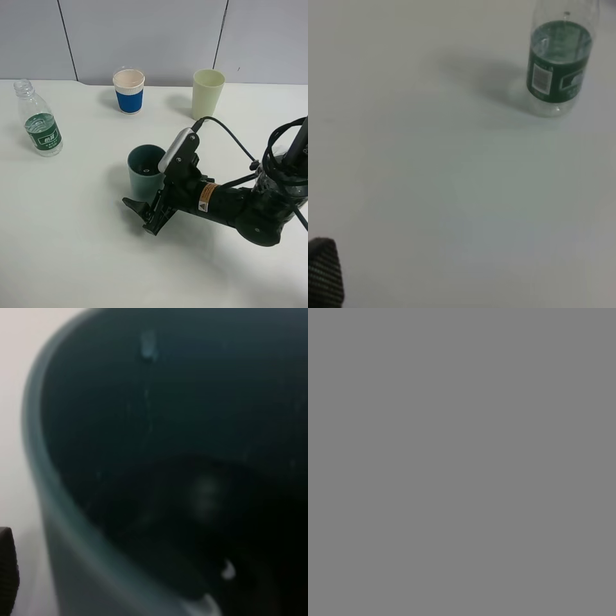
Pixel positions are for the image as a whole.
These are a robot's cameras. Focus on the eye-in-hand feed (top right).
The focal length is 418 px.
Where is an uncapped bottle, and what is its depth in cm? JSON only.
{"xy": [560, 70], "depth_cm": 38.6}
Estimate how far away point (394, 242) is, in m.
0.35
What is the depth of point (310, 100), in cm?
45.0
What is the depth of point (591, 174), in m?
0.40
